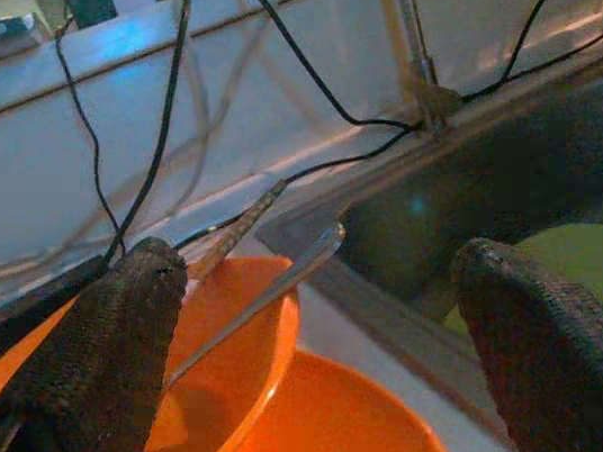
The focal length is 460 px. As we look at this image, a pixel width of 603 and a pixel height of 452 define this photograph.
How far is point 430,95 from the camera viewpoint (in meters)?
0.501

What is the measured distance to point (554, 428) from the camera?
7.0 centimetres

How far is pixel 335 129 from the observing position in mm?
551

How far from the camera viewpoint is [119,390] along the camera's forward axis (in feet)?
0.224

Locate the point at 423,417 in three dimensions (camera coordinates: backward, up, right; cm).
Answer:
(-21.1, -8.8, 5.6)

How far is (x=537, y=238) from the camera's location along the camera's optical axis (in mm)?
474

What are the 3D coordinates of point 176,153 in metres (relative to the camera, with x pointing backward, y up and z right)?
(-0.479, 0.077, -0.134)

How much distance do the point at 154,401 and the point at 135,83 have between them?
417mm

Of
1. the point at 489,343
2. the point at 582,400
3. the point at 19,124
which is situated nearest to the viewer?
the point at 582,400

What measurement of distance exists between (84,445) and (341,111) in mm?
441

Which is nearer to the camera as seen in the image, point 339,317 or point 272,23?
point 339,317

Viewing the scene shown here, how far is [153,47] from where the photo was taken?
0.432m

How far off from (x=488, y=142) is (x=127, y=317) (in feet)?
1.702

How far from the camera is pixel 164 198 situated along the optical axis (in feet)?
1.618

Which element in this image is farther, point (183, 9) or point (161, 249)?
point (183, 9)

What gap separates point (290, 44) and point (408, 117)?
20.4 cm

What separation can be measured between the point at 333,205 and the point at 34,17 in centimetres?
31.6

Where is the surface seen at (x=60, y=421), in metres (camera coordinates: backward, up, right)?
(-0.055, -0.024, -0.030)

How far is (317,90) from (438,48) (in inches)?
7.16

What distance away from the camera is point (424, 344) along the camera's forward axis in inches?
9.94

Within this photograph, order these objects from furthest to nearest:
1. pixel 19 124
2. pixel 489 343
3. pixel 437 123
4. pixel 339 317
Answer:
pixel 437 123
pixel 19 124
pixel 339 317
pixel 489 343

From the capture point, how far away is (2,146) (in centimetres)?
40.9

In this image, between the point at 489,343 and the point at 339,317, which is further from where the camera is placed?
the point at 339,317
